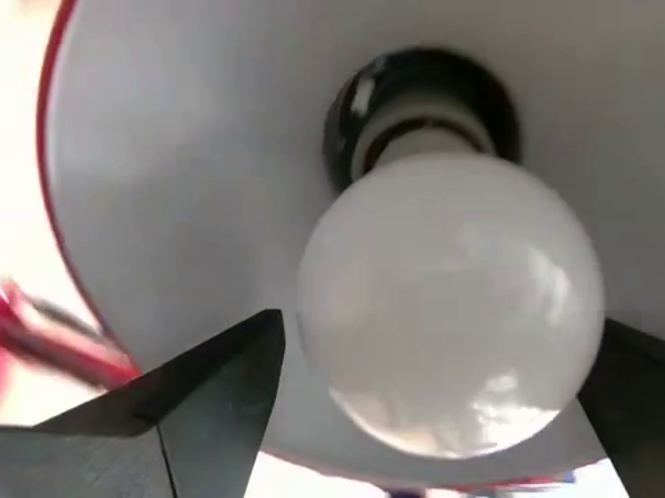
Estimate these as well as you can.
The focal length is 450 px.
Q: distance from camera to point (560,31)? (Unit: centimetres)
A: 8.0
Q: Tell me: point (323,198) or point (621,280), which is nearer the camera?
A: point (621,280)
Q: how about point (305,215), is it farther than 20 cm from the camera
A: no
Q: What's the 3D distance point (560,31) to point (305,215)? (Unit: centimetres)
A: 7.2
Q: Let me know whether point (298,400) is farther from the camera than 20 cm.
A: no
